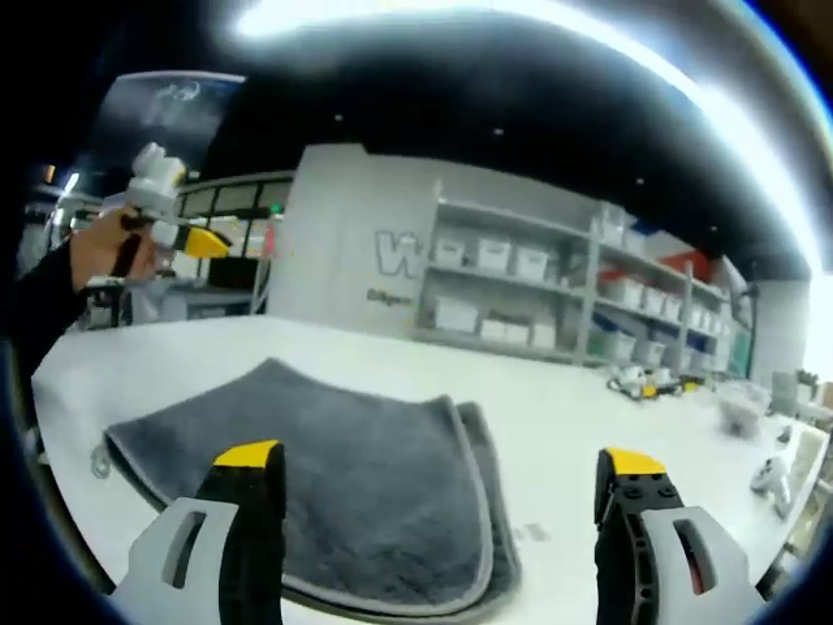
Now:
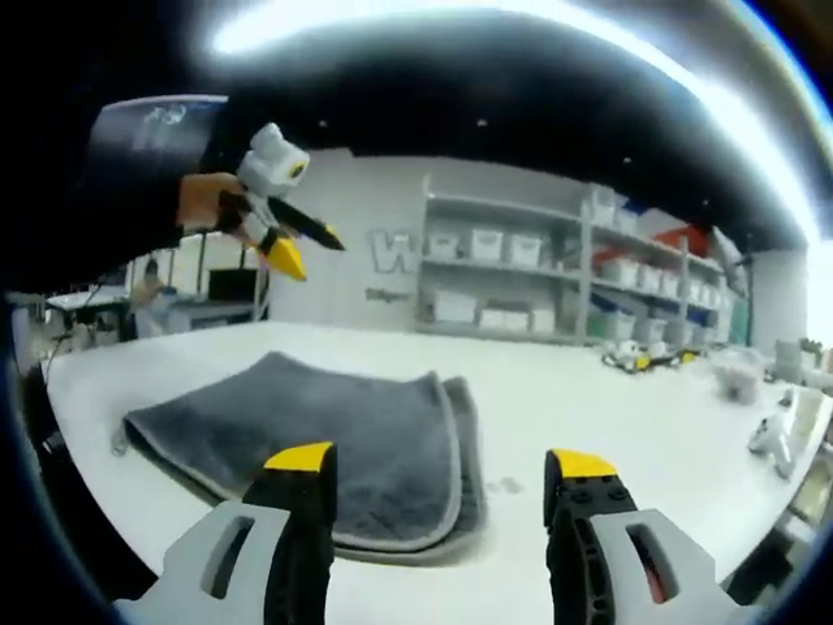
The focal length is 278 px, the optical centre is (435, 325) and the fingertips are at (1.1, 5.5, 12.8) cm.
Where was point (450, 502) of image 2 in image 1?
[482, 560]
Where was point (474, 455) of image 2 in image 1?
[499, 498]
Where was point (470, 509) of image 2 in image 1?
[502, 565]
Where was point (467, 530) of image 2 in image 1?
[502, 590]
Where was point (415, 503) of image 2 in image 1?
[446, 564]
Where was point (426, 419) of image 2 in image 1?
[442, 452]
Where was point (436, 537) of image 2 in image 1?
[471, 599]
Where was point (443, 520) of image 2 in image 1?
[476, 580]
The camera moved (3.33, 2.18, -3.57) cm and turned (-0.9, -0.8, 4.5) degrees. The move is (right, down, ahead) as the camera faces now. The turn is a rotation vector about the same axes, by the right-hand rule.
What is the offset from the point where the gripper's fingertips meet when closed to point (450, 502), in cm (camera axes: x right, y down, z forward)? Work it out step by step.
In image 1: (482, 560)
Lens distortion: too large to triangulate
Depth: about 16.5 cm
Right of the camera: about 1.1 cm
Down from the camera: about 12.4 cm
From the fingertips = (right, down, depth) - fingertips = (1.1, 12.4, 16.5) - (1.1, 5.5, 12.8) = (0.0, 6.9, 3.7) cm
Between the fingers? no
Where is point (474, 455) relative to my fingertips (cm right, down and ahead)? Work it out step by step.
In image 1: (499, 498)
Lens distortion: too large to triangulate
Depth: about 23.8 cm
Right of the camera: about 3.7 cm
Down from the camera: about 12.2 cm
From the fingertips = (right, down, depth) - fingertips = (3.7, 12.2, 23.8) - (1.1, 5.5, 12.8) = (2.6, 6.7, 11.0) cm
Between the fingers? no
